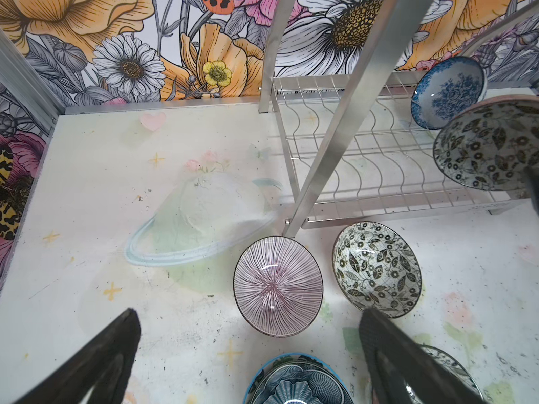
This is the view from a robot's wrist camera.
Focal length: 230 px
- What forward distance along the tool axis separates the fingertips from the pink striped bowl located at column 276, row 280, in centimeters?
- Approx. 18.2 cm
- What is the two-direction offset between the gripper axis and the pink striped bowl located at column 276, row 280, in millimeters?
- Right by 39 mm; down by 166 mm
